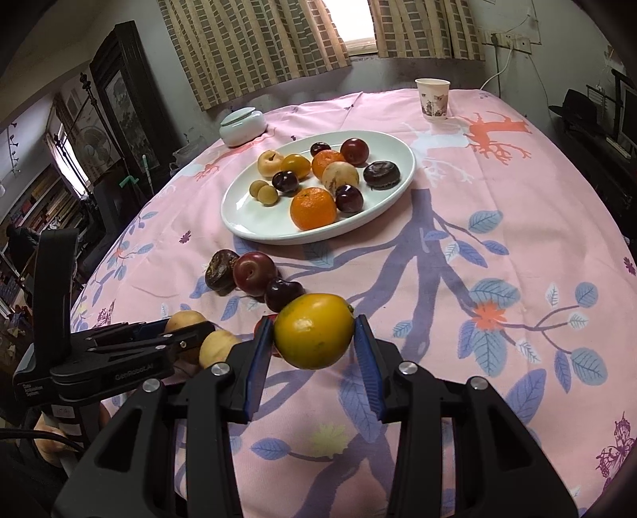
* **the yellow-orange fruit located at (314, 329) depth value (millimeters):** 104
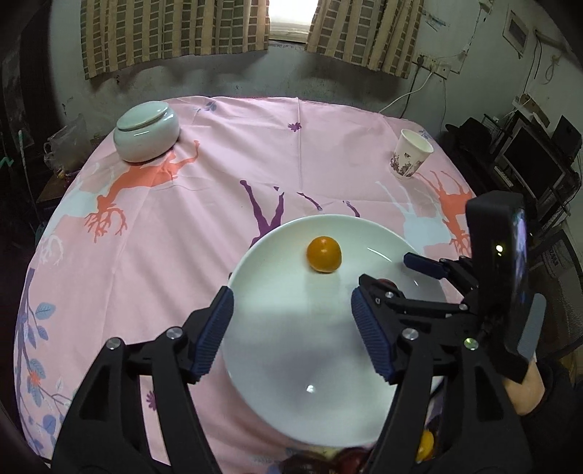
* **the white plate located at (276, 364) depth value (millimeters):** 187
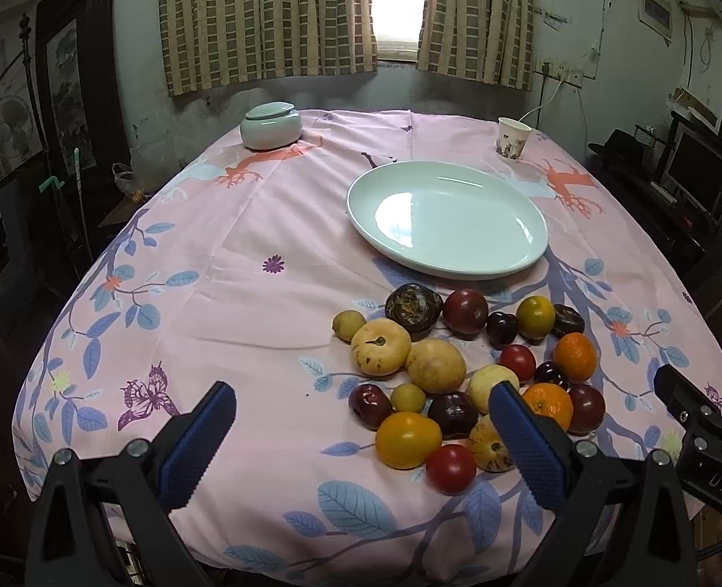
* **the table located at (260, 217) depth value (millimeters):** 392
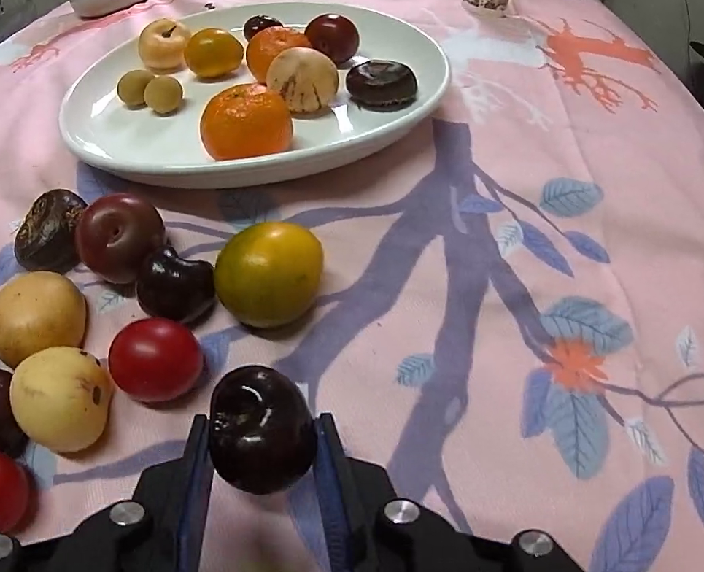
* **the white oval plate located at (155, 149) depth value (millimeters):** 238
